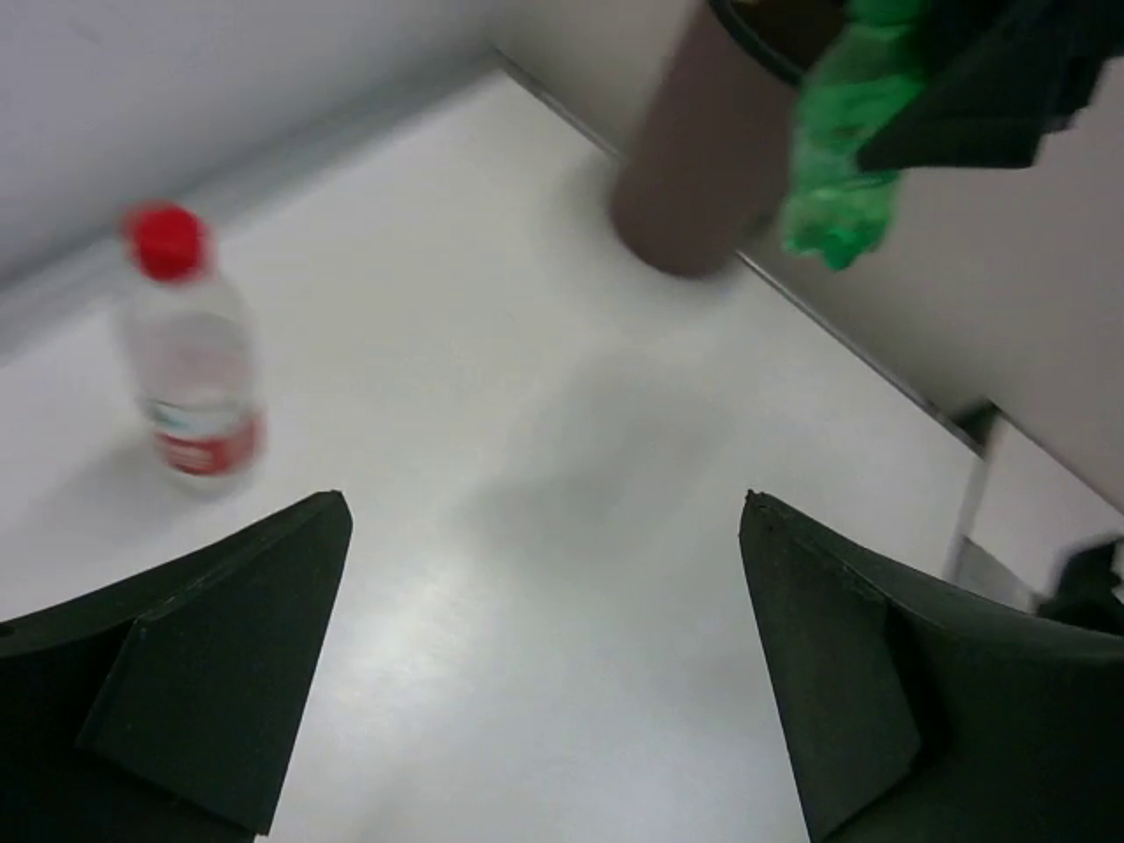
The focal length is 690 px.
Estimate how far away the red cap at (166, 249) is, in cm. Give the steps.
Actual size ≈ 3.4 cm
Edge pixels: (166, 204), (166, 281)
Apparent size = 281 - 204 = 77 px
Distance from the camera = focal length · actual size / apparent size = 690 · 3.4 / 77 = 30.5 cm
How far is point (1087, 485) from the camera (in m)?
0.794
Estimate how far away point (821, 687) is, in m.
0.102
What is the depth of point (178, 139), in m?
0.547
